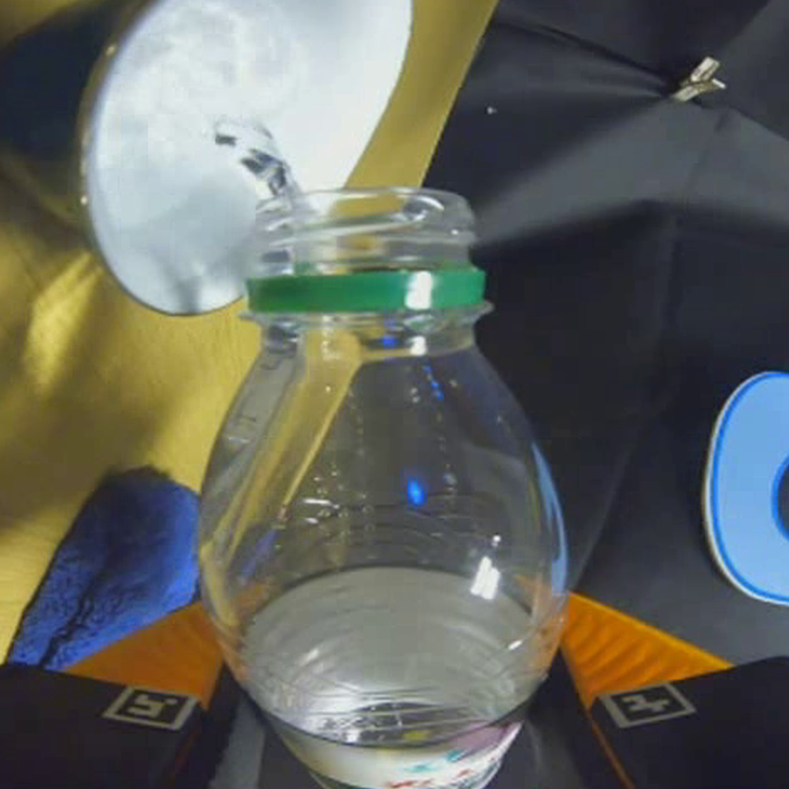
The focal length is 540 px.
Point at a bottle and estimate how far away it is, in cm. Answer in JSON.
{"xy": [379, 524], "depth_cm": 7.3}
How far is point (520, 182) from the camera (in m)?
0.414
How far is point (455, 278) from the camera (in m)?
0.076
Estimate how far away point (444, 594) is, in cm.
7.4
